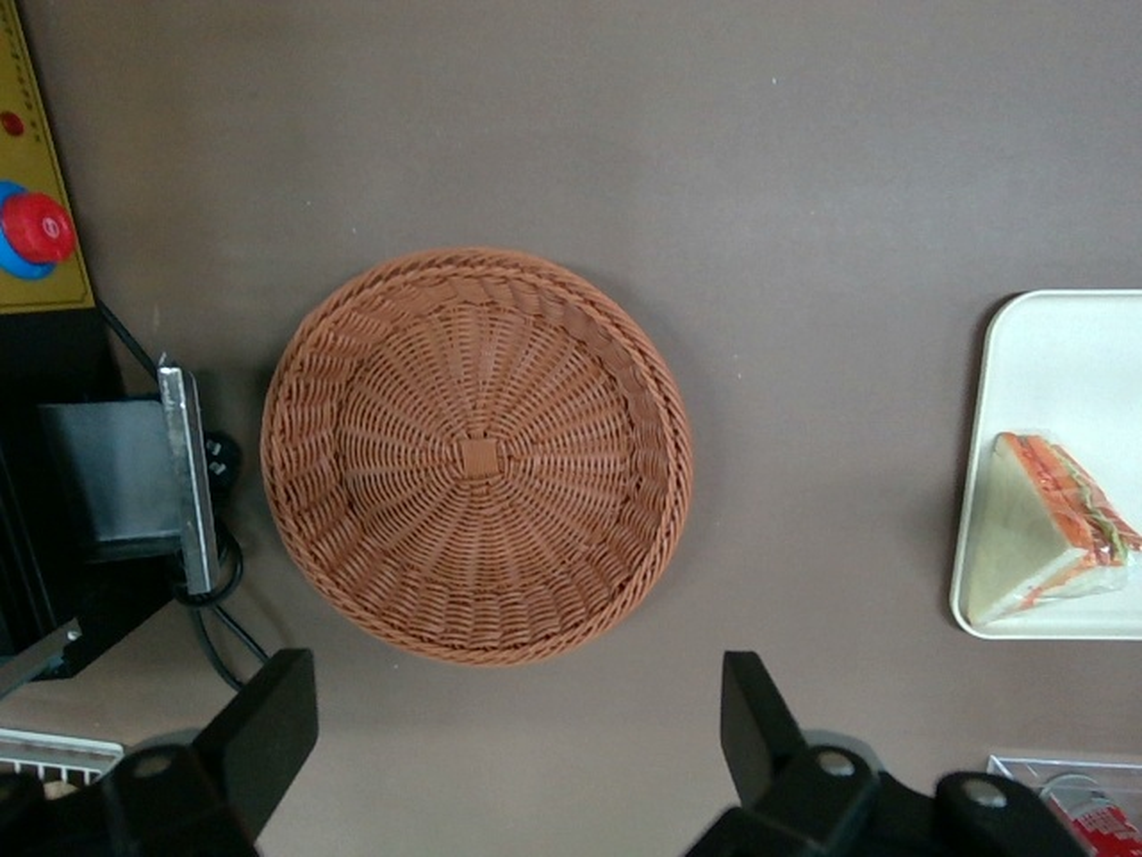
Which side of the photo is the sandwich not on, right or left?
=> left
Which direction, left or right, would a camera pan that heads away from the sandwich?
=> left
